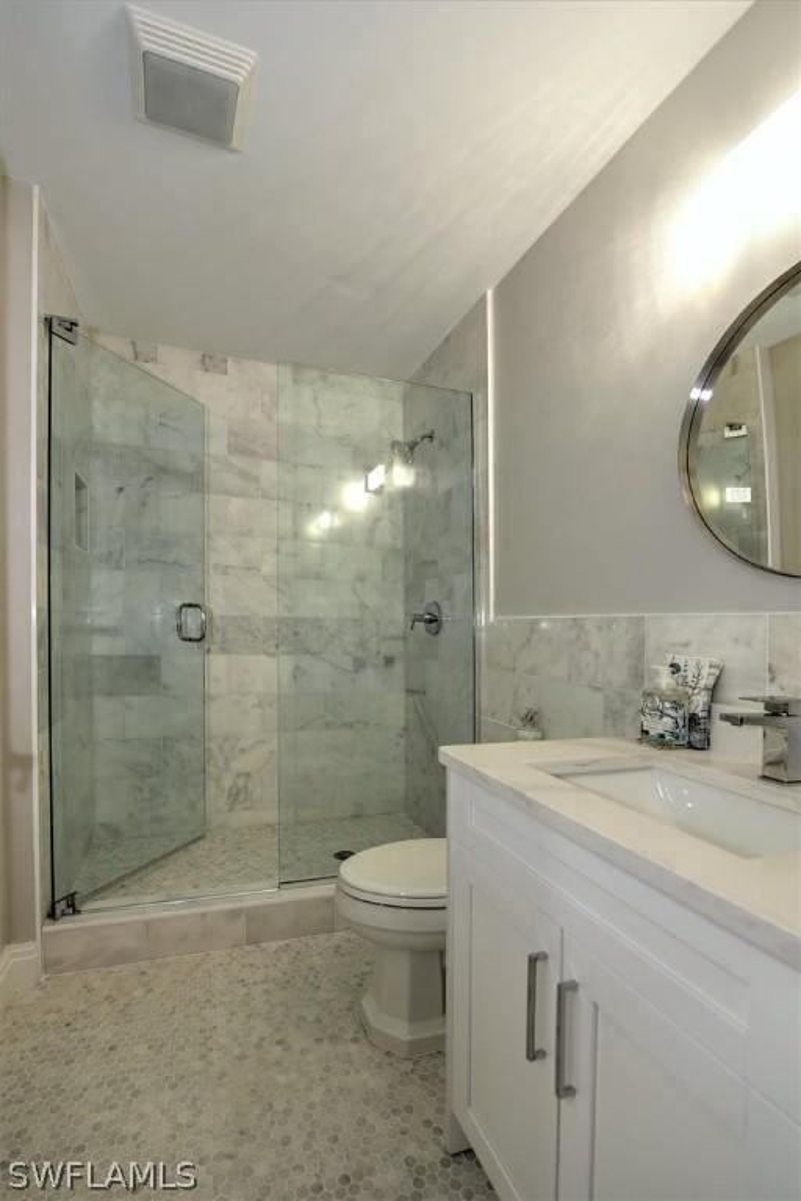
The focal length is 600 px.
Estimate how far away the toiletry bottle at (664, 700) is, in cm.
135.7
